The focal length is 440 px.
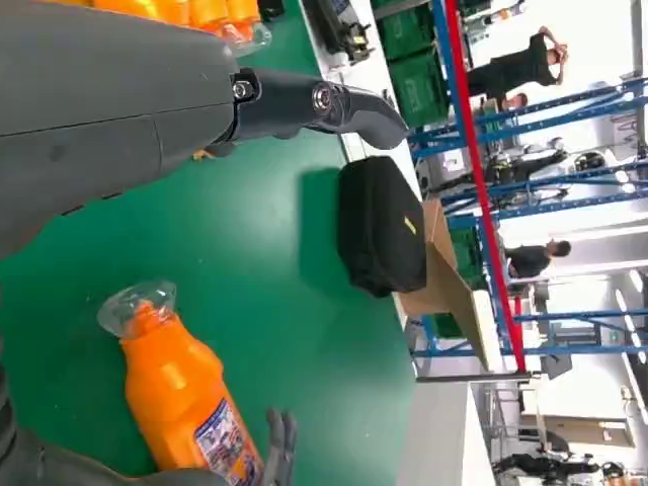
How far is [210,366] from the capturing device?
0.347m

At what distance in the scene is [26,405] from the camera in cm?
26.5

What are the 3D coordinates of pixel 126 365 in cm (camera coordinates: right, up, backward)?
(-16.0, -9.8, -33.8)

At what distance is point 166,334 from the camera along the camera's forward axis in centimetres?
32.5

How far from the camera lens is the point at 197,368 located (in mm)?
335

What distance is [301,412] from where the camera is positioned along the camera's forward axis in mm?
567

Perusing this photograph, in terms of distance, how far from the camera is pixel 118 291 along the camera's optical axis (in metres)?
0.343

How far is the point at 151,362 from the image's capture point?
1.034 ft

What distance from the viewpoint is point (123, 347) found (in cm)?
33.7

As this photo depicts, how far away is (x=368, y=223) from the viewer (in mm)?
721
